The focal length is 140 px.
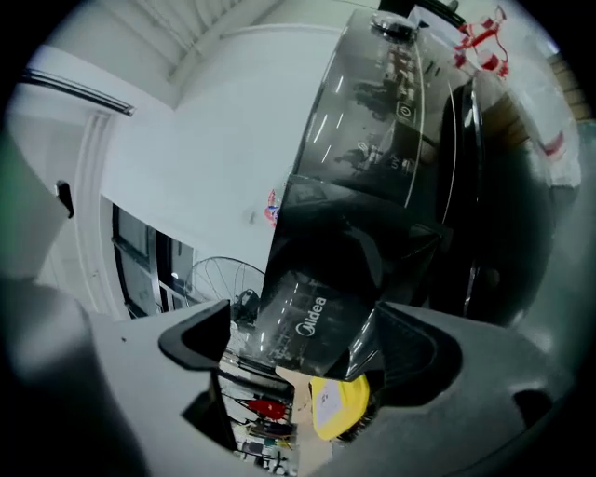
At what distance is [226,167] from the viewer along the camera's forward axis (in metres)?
0.870

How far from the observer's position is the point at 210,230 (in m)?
0.920

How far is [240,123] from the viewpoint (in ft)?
2.749

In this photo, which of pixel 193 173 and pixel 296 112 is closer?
pixel 296 112

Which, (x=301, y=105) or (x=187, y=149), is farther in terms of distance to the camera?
(x=187, y=149)

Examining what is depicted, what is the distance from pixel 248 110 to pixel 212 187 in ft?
2.158

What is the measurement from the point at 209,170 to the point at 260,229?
631 mm

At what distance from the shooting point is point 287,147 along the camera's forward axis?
2.632 ft

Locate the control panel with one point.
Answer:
(391,121)

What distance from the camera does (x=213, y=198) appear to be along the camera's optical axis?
2.921 ft

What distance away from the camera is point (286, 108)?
0.784m

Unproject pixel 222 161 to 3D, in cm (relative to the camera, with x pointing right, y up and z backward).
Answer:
(-55.5, 53.7, -87.5)

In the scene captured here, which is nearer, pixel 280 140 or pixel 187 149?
pixel 280 140

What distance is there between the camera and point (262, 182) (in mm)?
830

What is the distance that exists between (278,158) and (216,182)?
0.480 meters

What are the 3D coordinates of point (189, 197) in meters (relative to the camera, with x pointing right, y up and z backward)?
(-0.869, 0.307, -0.931)

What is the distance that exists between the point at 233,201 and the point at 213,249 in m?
0.360

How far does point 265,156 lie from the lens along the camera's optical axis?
823 millimetres
